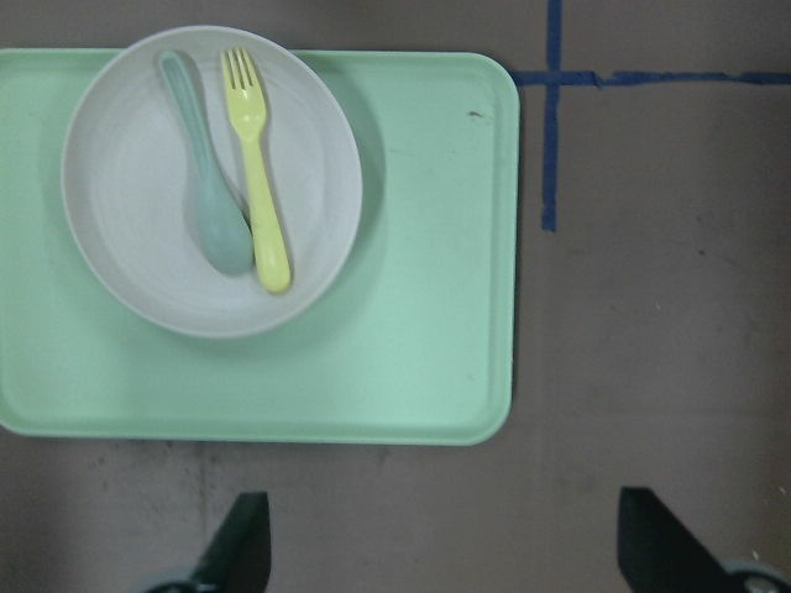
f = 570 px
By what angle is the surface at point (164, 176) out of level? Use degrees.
1
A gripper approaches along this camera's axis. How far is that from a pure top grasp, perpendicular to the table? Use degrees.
5
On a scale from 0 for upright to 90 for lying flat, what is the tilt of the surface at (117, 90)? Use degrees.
33
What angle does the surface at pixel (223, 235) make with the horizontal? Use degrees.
4
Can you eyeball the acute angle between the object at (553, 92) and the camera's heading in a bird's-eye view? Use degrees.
1
